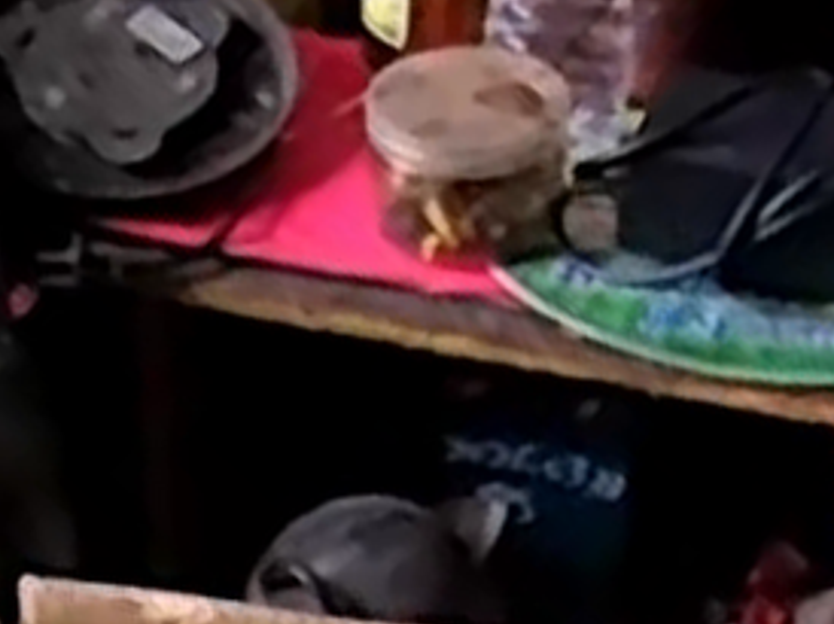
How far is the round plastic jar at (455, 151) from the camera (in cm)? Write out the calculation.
Edges: (465, 44), (463, 255)
Real size ~ 9.0 cm
Size in the image = sqrt((465 - 463)**2 + (255 - 44)**2) = 211 px
Focal length ~ 2260 px
Distance = focal length * real size / size in the image = 2260 * 9.0 / 211 = 96.4 cm
